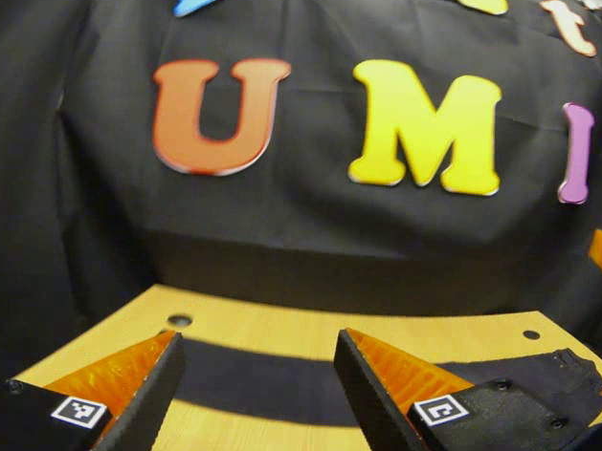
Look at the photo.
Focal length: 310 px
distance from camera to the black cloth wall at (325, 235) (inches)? About 24.8 inches
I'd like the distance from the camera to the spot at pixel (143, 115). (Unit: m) About 0.575 metres
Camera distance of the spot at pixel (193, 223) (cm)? About 62.4 centimetres
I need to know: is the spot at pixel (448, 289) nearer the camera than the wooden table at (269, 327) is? No
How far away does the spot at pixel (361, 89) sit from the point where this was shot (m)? About 0.569 metres
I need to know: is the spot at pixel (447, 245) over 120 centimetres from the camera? No
